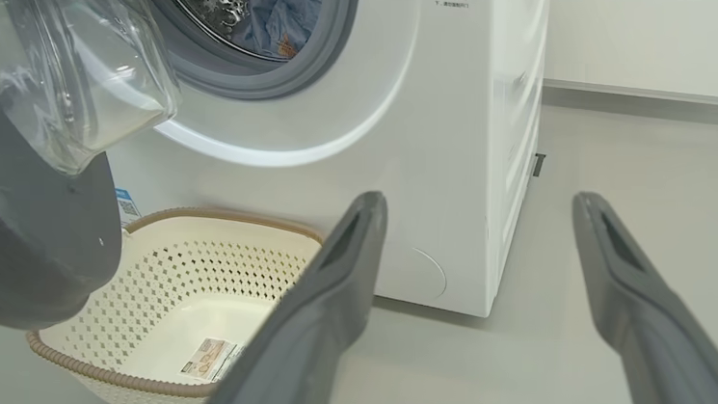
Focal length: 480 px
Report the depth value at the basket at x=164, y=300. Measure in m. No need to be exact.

0.74

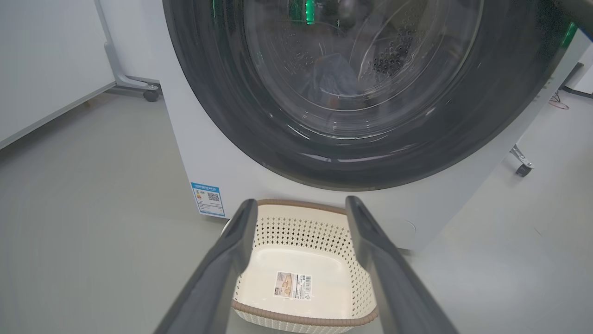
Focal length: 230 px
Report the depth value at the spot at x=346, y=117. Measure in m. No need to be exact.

0.38

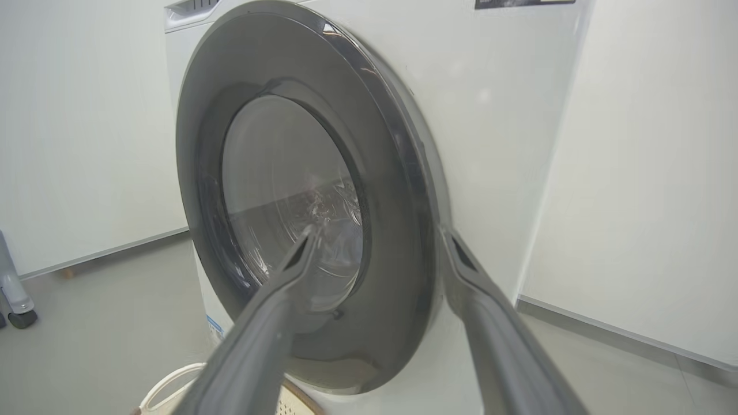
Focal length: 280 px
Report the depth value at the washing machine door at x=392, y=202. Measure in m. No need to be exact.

0.26

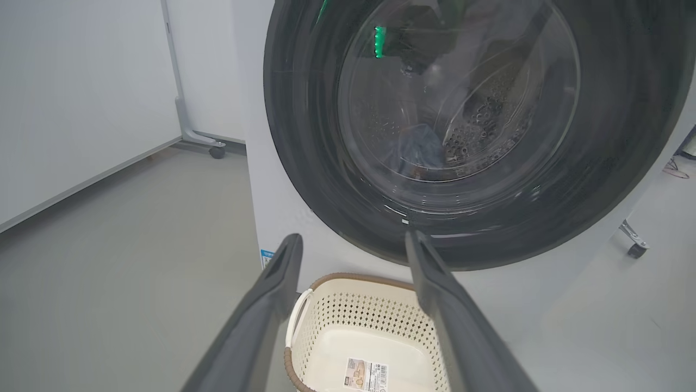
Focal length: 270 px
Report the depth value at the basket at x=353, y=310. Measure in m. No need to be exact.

0.56

